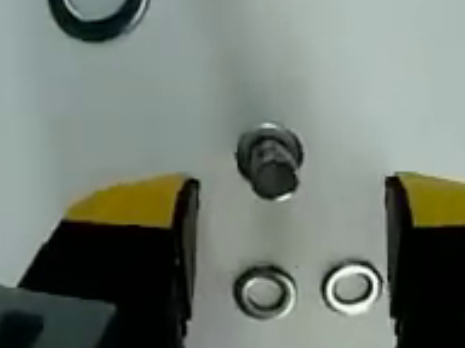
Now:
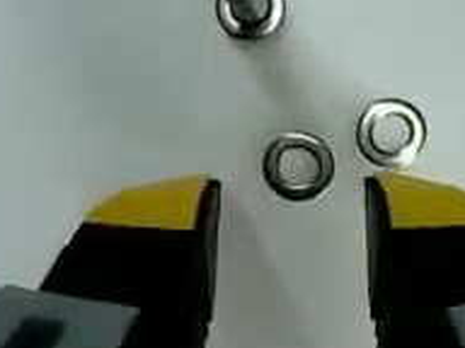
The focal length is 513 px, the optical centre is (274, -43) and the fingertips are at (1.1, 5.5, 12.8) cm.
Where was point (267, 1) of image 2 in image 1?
[288, 185]
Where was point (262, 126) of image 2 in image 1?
[246, 253]
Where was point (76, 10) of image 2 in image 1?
[93, 89]
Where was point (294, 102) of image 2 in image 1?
[280, 245]
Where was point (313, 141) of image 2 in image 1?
[284, 279]
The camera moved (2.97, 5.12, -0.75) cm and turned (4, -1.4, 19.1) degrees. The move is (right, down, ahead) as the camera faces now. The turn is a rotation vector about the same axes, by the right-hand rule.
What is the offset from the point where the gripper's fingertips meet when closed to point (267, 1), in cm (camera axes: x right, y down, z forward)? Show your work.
Match in image 1: (288, 185)
Lens distortion: large, but it mostly cancels out here
Corrected for the turn = (288, 185) rotated by (-4, 1.4, -19.1) degrees = (384, 209)
Parallax in y = 209 - 1 = 208 px
Pixels from centre = 209 - (-43) = 252 px
Depth = (focal length × move down - pixels from centre × move ahead) / parallax = (513 × 5.12 - 252 × (-0.75)) / 208 = (2626.56 - (-189)) / 208 = 2815.56 / 208 = 13.5 cm
Right of the camera = (x - centre x) × depth / focal length = (267 - 274) × 13.5 / 513 = -0.2 cm
Down from the camera = (y - centre y) × depth / focal length = (1 - (-43)) × 13.5 / 513 = 1.2 cm
From the fingertips = (right, down, depth) - fingertips = (-0.2, 1.2, 13.5) - (1.1, 5.5, 12.8) = (-1.3, -4.3, 0.7) cm
Between the fingers? no
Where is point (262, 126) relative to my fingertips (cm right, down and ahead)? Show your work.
Match in image 1: (246, 253)
Lens distortion: too large to triangulate
Depth by eye ≈ 14.0 cm
Right of the camera ≈ -0.3 cm
Down from the camera ≈ 4.8 cm
From the fingertips = (right, down, depth) - fingertips = (-0.3, 4.8, 14.0) - (1.1, 5.5, 12.8) = (-1.4, -0.7, 1.2) cm
Between the fingers? maybe
